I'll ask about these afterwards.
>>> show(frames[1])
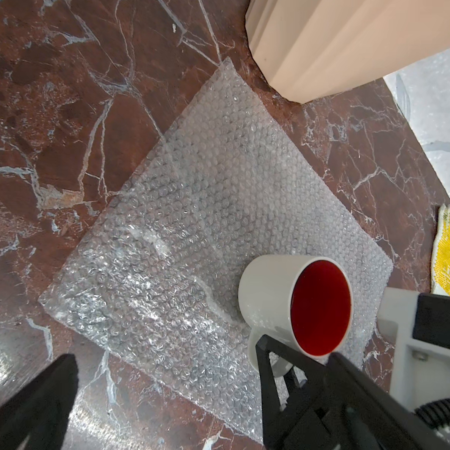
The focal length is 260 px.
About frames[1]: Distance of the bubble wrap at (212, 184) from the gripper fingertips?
20.8cm
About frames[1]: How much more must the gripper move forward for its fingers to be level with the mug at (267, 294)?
12.3cm
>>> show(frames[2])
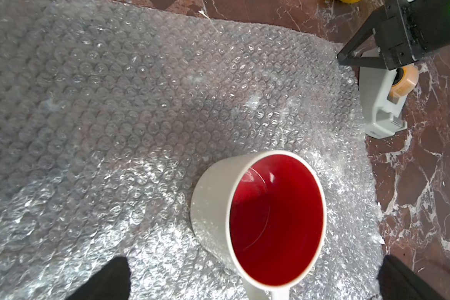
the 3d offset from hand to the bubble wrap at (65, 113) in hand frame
14.0cm left, then 0.7cm up, then 11.3cm forward
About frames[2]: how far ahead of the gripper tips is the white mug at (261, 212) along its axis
12.5cm
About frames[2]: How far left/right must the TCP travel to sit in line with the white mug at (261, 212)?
0.9cm right
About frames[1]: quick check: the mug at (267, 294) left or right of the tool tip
right
